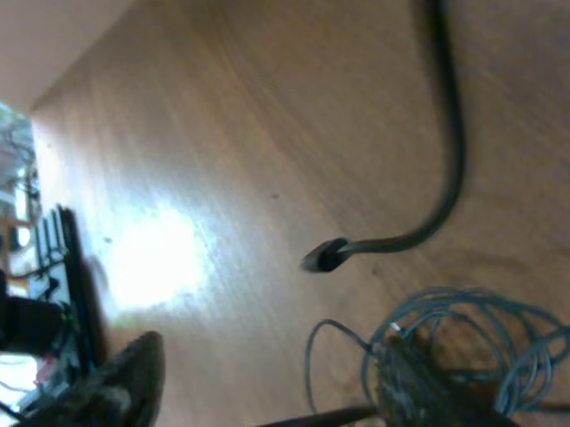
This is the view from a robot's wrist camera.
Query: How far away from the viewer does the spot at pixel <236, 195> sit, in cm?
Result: Around 43.8 centimeters
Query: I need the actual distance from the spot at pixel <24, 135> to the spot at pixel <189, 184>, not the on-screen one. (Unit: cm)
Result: Around 238.3 centimeters
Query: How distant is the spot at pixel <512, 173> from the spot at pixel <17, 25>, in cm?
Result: Around 82.1 centimeters
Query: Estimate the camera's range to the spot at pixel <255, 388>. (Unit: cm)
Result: Around 34.3 centimeters
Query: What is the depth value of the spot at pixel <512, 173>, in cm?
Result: Around 31.2 centimeters
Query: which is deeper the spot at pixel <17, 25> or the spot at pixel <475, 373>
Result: The spot at pixel <17, 25>
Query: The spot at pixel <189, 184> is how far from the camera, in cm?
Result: Around 47.9 centimeters
